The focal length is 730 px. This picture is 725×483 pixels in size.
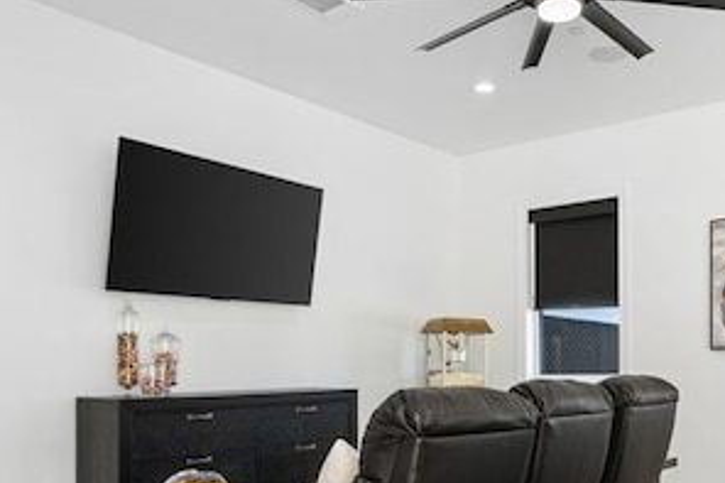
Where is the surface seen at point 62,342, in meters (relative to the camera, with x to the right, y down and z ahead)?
(-1.55, 0.56, 4.16)

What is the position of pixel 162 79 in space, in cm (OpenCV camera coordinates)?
(-113, -92, 477)

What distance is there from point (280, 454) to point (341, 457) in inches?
86.4

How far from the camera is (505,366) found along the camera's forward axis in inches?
241

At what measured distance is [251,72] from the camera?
5070mm

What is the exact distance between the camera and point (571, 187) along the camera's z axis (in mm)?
5863

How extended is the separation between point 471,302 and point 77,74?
139 inches

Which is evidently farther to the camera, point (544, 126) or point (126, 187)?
point (544, 126)

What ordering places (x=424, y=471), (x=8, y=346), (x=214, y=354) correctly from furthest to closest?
(x=214, y=354) > (x=8, y=346) > (x=424, y=471)

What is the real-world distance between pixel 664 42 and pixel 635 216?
5.16ft

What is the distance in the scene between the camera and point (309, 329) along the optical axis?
212 inches

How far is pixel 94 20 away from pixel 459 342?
340cm

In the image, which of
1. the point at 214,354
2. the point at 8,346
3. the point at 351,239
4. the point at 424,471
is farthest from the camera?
the point at 351,239

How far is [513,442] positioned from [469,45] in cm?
292

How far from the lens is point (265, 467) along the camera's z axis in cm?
426

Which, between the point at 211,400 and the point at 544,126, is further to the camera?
the point at 544,126

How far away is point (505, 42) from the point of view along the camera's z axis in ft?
14.3

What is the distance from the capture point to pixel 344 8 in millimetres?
4087

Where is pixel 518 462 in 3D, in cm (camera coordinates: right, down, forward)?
(48, 67, 214)

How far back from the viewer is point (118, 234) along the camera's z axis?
4351 mm

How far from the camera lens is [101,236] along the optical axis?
4382 mm

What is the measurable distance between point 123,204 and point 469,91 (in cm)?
234
